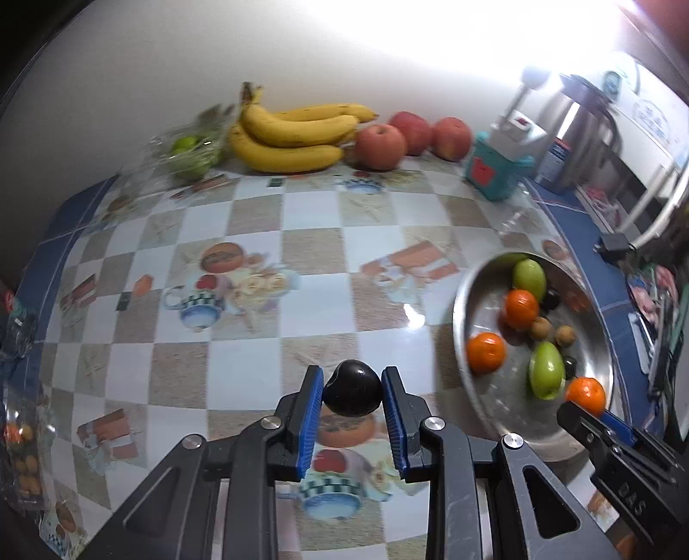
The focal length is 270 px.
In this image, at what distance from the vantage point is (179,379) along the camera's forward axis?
194 millimetres

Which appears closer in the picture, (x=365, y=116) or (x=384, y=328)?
(x=384, y=328)

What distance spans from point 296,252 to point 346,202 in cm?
9.4

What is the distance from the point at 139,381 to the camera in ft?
0.61

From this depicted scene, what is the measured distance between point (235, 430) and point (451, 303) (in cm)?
22.7

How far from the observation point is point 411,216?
299 mm

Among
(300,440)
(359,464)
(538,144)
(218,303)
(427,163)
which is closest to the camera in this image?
(300,440)

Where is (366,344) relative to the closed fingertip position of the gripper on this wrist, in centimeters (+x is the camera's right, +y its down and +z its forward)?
(1.5, 0.0, 9.3)

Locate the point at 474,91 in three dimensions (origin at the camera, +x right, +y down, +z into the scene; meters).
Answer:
(0.239, -0.404, 0.339)

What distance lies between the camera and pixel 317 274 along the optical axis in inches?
9.99

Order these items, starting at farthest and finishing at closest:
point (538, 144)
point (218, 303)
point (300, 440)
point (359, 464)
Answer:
point (538, 144) → point (218, 303) → point (359, 464) → point (300, 440)

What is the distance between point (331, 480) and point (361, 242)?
22.7 cm

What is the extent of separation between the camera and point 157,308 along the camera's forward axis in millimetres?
223

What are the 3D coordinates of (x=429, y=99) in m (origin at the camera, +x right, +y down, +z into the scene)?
(0.145, -0.367, 0.356)

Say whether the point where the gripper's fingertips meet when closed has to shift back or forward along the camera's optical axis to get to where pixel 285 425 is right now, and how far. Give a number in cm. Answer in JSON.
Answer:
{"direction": "back", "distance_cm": 5.5}

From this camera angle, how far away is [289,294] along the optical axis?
9.48 inches

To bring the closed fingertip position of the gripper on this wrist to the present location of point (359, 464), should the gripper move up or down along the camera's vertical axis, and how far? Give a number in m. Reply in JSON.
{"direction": "down", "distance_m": 0.088}

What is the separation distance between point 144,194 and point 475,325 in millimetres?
505

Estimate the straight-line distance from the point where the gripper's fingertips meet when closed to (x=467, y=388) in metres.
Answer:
0.10

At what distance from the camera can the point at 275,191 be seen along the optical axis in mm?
304

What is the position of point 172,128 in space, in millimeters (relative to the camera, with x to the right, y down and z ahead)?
(-325, -323, 326)

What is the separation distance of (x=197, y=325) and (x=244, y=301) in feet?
0.17

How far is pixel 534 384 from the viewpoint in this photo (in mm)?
193

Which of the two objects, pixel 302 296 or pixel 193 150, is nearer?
pixel 302 296

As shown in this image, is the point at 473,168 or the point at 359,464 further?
the point at 473,168

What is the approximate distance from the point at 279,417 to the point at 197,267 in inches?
9.15

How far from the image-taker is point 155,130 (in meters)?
0.32
